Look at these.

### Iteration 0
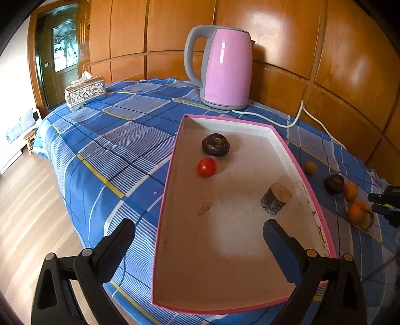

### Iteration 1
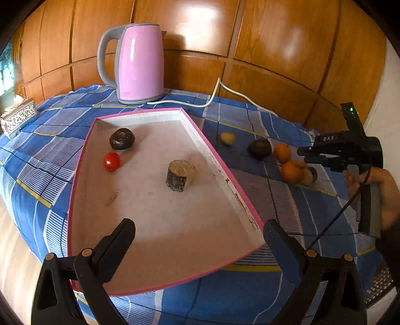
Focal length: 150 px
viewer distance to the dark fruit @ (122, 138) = 21.4 cm
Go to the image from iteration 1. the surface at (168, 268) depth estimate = 12.3 cm
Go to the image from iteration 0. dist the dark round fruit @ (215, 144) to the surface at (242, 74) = 25.5 cm
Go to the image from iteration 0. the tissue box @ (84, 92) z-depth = 40.2 cm
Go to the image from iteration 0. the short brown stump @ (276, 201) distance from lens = 16.0 cm
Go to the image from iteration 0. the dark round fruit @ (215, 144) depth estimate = 22.8 cm
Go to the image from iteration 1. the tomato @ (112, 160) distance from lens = 18.5 cm
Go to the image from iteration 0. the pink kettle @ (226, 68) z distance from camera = 31.6 cm
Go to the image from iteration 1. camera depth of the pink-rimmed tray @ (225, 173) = 19.3 cm
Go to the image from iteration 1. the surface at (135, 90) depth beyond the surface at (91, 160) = 14.4 cm
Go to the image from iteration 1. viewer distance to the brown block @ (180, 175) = 17.4 cm
